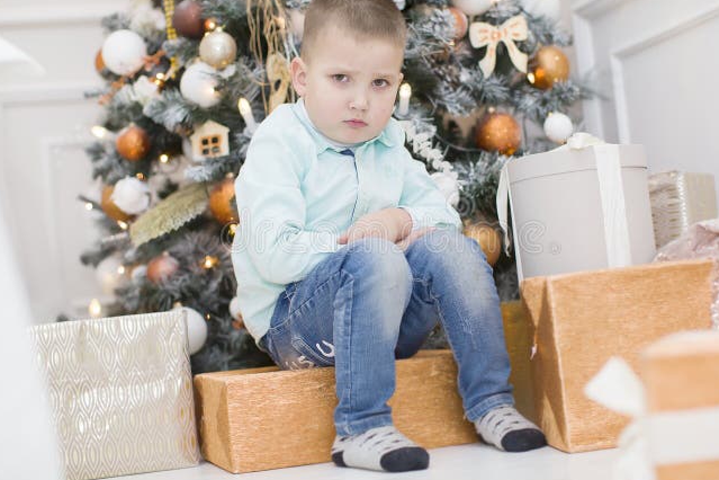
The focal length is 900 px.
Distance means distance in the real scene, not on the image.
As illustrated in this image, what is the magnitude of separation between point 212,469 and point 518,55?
3.11 ft

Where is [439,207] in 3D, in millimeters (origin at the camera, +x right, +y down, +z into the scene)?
(127, -51, 1418)

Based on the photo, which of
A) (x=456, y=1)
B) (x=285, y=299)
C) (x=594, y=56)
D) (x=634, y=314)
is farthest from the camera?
(x=594, y=56)

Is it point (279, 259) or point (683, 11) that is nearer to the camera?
point (279, 259)

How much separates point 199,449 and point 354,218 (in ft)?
1.47

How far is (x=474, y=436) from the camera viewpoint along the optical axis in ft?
4.24

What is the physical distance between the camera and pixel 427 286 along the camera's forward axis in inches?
49.5

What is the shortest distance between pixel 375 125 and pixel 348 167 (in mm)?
82

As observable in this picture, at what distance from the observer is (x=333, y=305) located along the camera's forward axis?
1.20 metres

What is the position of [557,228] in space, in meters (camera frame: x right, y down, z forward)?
(0.29, -0.02, 1.31)

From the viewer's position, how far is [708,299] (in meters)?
1.12

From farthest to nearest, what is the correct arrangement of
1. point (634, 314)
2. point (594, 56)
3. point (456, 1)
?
point (594, 56), point (456, 1), point (634, 314)

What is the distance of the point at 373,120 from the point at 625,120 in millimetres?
816

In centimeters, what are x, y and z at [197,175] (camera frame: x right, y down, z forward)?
(-30, -12, 166)

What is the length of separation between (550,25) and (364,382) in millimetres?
967

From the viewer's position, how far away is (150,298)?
1.79 m

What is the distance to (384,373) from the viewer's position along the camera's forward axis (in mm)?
1164

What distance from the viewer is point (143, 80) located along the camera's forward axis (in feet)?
5.91

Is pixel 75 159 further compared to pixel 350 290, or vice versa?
pixel 75 159

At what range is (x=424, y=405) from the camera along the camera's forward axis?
4.20 feet

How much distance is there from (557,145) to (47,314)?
1.28 meters

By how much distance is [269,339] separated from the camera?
135cm

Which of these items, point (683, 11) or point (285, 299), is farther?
point (683, 11)
